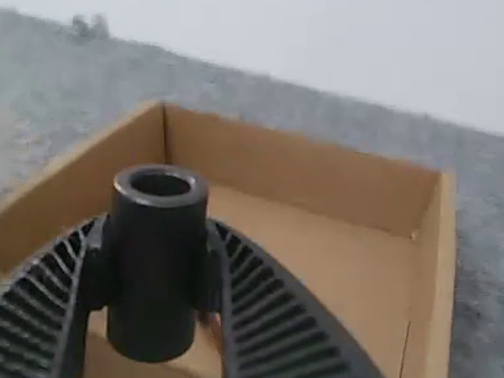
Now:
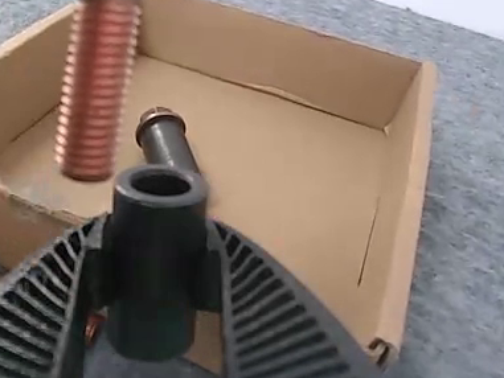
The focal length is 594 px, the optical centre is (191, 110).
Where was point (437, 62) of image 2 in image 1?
[458, 168]
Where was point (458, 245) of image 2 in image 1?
[496, 352]
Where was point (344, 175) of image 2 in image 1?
[376, 283]
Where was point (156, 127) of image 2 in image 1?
hidden
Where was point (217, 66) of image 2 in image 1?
[244, 179]
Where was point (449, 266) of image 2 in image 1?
[488, 375]
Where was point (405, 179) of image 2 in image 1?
[434, 286]
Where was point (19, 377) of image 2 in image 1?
on the gripper
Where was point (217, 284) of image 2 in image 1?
on the gripper
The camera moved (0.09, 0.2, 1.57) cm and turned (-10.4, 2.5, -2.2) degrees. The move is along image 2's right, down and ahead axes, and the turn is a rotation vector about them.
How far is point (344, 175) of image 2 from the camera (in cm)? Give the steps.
In image 1: (376, 283)
Lens distortion: small
Corrected for the turn = (376, 283) rotated by (10.4, -2.5, 2.2) degrees = (337, 175)
Shift in x = 337 − 344 = -7 px, too small to triangulate
Depth by eye ≈ 25.0 cm
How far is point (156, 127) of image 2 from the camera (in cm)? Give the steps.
In image 1: hidden, so can't triangulate
Depth by eye ≈ 23.4 cm
